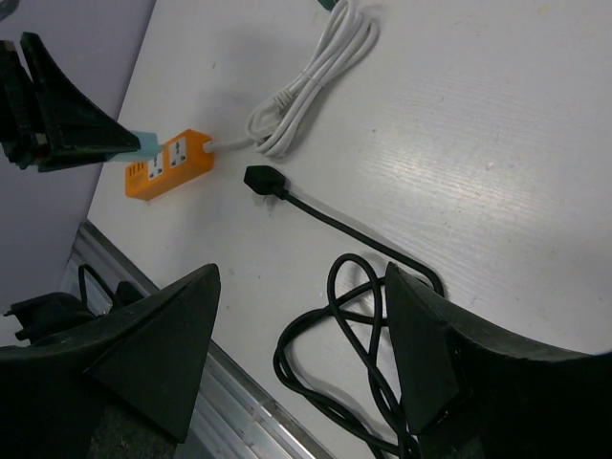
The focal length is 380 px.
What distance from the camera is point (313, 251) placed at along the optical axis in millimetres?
370

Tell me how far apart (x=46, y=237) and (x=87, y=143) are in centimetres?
40.5

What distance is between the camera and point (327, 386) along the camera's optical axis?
34.1 centimetres

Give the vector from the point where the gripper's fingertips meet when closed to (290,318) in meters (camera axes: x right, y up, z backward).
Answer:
(-0.018, -0.073, -0.227)

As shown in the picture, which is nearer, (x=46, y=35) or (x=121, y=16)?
(x=46, y=35)

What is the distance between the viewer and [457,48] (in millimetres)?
310

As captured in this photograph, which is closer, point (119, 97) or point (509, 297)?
point (509, 297)

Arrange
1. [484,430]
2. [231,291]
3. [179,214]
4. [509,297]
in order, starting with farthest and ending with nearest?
[179,214], [231,291], [509,297], [484,430]

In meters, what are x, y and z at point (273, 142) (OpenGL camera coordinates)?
(-0.041, 0.087, -0.388)

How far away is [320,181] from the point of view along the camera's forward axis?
1.232 ft

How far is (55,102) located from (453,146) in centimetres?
33.8

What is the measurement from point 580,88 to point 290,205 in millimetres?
261

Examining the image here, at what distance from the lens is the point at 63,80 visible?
0.33 metres

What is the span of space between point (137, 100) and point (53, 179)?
0.626 feet

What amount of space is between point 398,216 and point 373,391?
0.14 m

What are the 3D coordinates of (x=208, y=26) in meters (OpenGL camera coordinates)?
(-0.147, 0.284, -0.524)

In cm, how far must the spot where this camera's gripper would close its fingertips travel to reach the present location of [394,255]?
17.9

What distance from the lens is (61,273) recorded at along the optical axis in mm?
681

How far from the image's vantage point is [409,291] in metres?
0.11

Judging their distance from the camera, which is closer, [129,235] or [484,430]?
[484,430]

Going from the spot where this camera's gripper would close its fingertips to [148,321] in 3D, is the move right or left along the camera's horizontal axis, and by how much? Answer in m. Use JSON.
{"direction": "left", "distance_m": 0.034}

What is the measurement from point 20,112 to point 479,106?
37.1cm

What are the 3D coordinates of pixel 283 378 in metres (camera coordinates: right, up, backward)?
(-0.028, -0.139, -0.346)

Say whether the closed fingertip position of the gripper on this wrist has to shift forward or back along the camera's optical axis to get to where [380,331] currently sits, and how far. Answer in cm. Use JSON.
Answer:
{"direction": "forward", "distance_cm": 15.3}

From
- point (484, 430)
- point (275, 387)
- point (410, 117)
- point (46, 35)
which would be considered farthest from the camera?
point (46, 35)

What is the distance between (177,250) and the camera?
19.72 inches

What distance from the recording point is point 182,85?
0.54 meters
